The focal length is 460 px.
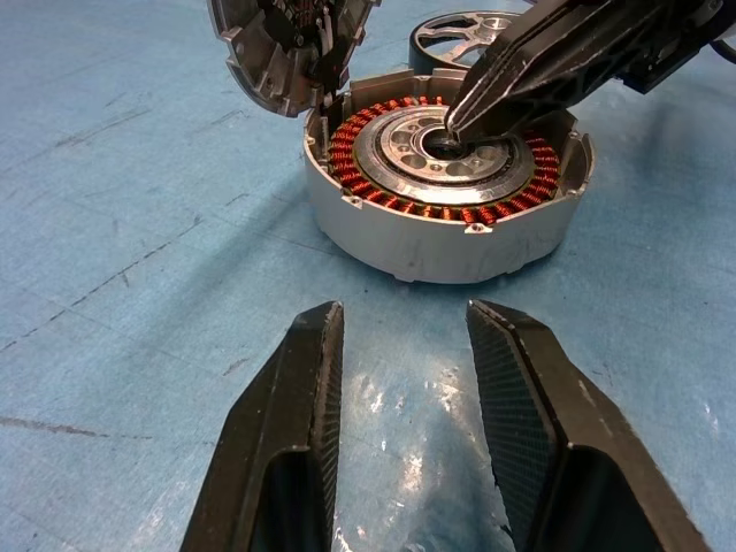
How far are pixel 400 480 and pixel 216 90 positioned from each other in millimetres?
216

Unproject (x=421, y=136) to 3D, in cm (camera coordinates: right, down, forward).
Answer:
(1.7, -4.8, 14.9)

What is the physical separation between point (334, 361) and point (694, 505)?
8.8 centimetres

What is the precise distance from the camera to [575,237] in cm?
16.1

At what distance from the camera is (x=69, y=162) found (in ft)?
0.618

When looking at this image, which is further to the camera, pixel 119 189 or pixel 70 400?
pixel 119 189

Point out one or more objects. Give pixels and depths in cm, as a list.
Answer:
- round copper-ringed motor housing (449, 190): 13.2 cm

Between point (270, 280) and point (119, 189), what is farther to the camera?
point (119, 189)

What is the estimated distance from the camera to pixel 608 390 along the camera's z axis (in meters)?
0.120

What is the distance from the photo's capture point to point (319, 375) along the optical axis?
0.230ft

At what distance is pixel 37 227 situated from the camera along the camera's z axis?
0.161 meters

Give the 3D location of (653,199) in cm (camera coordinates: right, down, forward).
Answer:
(11.4, -3.3, 17.9)

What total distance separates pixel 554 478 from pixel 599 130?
20.3 cm

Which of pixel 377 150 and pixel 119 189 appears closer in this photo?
pixel 377 150

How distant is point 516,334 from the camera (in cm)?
7.7

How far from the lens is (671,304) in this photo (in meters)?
0.141

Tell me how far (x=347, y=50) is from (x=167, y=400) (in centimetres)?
12.8

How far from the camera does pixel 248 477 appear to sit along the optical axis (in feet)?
0.178
